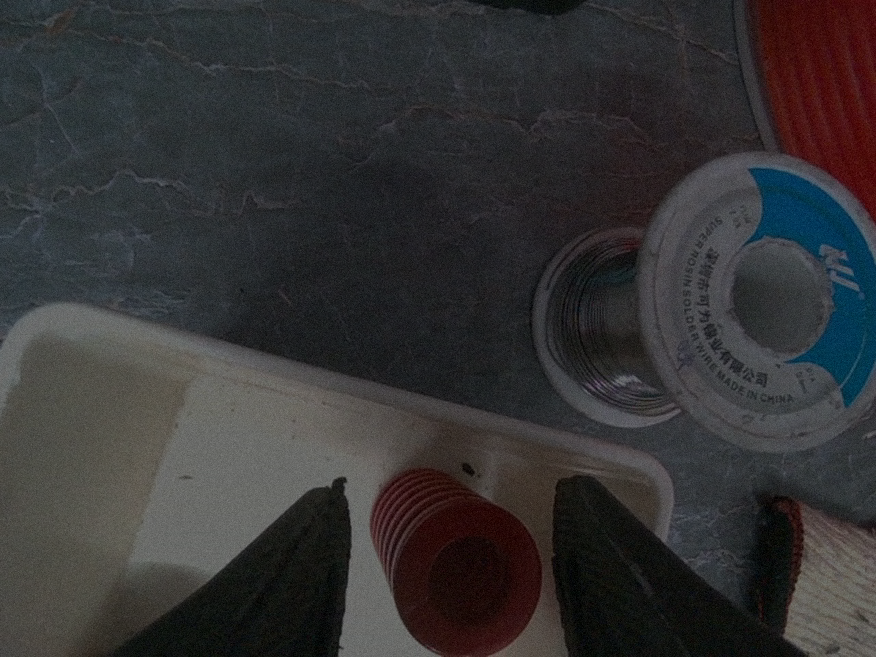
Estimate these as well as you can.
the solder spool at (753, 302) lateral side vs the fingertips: Right.
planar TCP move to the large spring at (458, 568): Right: 4 mm; down: 20 mm.
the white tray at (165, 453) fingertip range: 81 mm.
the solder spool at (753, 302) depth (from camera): 112 mm.
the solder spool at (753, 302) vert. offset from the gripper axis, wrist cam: Up: 27 mm.
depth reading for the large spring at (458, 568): 108 mm.
